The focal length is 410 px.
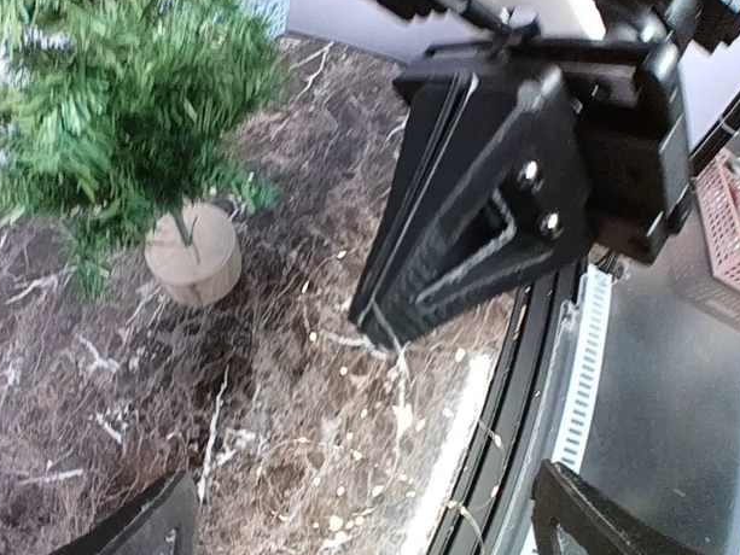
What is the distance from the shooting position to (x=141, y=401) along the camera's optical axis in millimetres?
342

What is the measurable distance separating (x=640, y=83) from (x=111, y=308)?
18.15 inches

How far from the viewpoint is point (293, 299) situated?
41.5 centimetres

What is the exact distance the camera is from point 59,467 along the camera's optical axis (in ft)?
0.962

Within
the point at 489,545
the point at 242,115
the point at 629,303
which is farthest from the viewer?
the point at 629,303

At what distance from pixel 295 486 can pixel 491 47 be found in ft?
1.152

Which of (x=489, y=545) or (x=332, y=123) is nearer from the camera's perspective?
(x=489, y=545)

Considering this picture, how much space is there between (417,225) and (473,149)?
0.025m

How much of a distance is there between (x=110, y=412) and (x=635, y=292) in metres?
0.634

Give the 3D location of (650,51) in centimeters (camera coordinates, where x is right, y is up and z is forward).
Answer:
(6.9, 5.5, 7.5)

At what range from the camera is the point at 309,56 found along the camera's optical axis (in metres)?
0.628

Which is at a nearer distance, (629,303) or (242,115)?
(242,115)

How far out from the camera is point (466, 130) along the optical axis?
103 mm

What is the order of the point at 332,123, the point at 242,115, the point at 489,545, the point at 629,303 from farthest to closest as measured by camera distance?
the point at 332,123 > the point at 629,303 > the point at 489,545 > the point at 242,115

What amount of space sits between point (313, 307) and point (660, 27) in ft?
1.214

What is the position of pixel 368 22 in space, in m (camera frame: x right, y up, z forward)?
(0.001, 0.478, 0.677)

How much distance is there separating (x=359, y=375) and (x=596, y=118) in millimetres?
328

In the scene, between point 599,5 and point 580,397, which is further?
point 580,397

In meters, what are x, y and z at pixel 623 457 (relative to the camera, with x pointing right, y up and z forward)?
(0.283, -0.199, 0.371)

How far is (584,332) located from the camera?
439 mm

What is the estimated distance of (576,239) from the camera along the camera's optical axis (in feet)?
0.410

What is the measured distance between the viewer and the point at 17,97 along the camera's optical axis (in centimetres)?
12.9

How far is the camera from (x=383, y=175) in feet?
1.680
